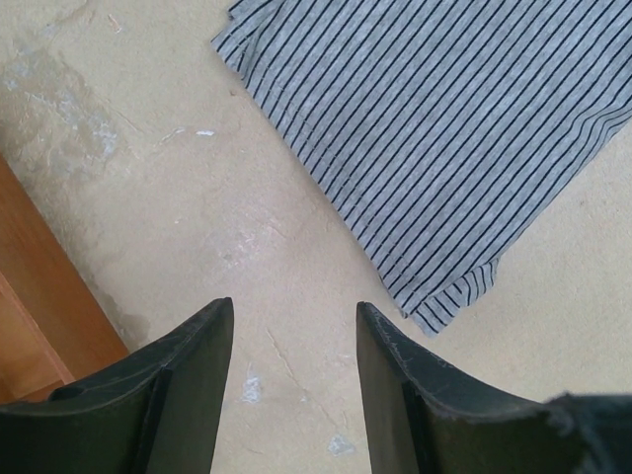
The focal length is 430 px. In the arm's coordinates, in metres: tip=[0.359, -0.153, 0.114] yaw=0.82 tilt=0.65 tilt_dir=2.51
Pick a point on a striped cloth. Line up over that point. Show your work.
Striped cloth: at (443, 106)
Going straight down, the gripper lands at: (315, 247)
Offset right in the picture: about 0.067 m
Offset up in the picture: about 0.079 m
Picture right, in the arm's axes = (cos(yaw), sin(yaw)) = (cos(0.82), sin(0.82)) = (0.682, 0.731)
Picture up, in the arm's axes = (-sin(yaw), cos(yaw)) = (-0.731, 0.682)
Move = offset right * picture right + offset up * picture up = 0.067 * (0.682, 0.731) + 0.079 * (-0.731, 0.682) = (-0.012, 0.103) m
Goal = tip + move = (0.359, -0.153) + (-0.012, 0.103) = (0.347, -0.050) m
Length of the move = sqrt((-0.012)^2 + 0.103^2) = 0.104 m
Lined up before the move (within 0.02 m)? 0.104 >= 0.02, so no
